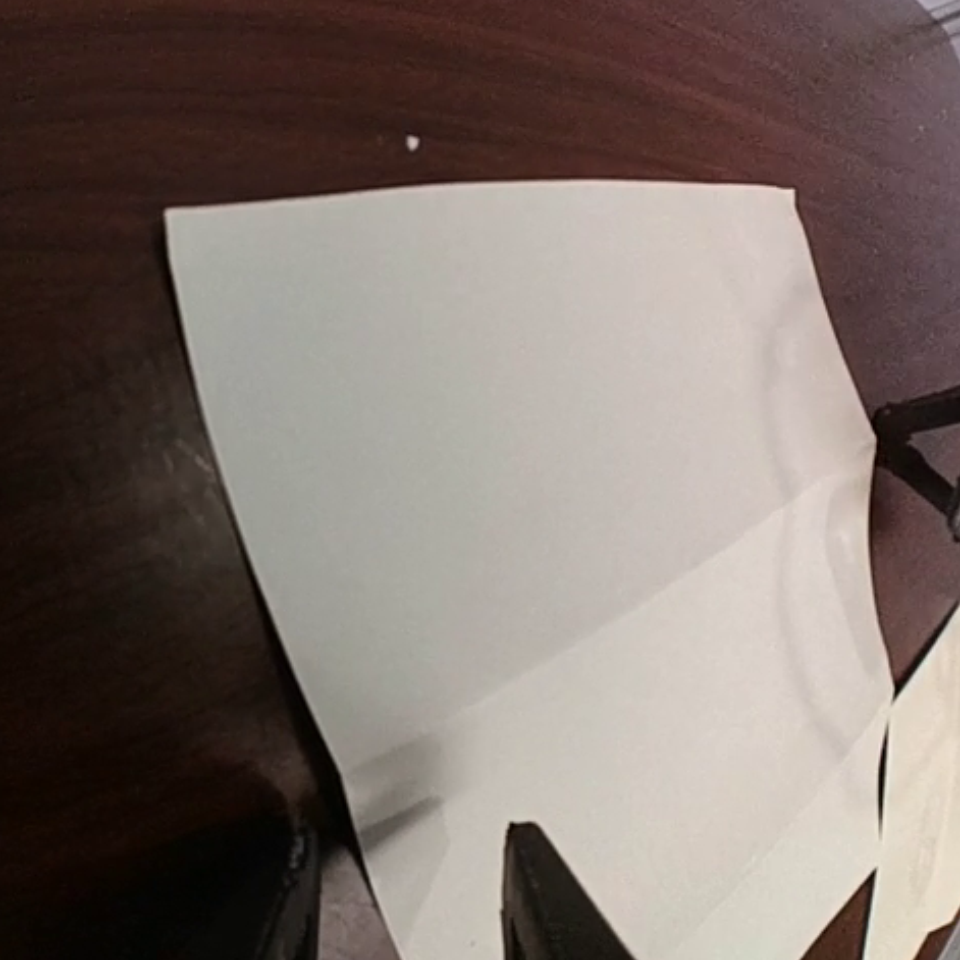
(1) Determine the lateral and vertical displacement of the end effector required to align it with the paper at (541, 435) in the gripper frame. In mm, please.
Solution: 23 millimeters right and 48 millimeters up.
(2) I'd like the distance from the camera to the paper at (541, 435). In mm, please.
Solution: About 119 millimeters.
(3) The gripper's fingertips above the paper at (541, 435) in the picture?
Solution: No.
